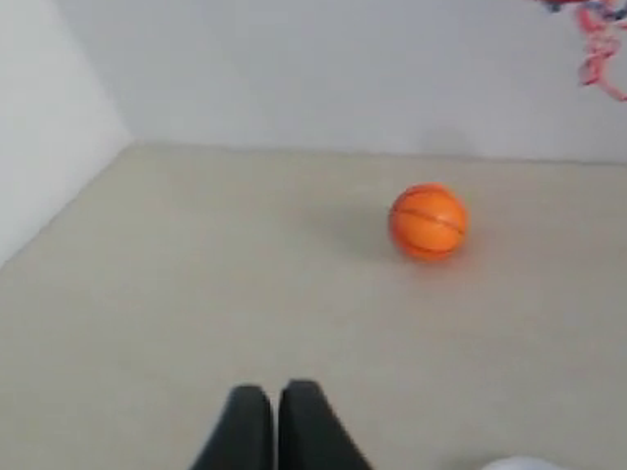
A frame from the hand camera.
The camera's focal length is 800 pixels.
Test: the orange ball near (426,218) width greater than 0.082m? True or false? false
